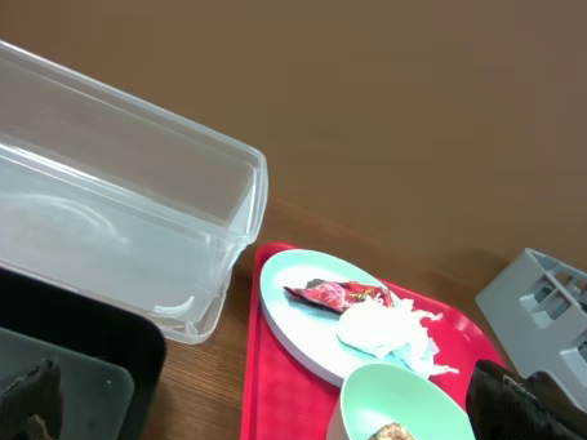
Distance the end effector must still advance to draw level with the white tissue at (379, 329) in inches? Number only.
10.5
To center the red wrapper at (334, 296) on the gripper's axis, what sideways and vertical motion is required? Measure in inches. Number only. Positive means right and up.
[2.7, -7.0]
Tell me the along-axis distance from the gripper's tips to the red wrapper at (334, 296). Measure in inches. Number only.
11.5
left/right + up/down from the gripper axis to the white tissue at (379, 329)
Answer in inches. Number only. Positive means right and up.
[4.5, -7.9]
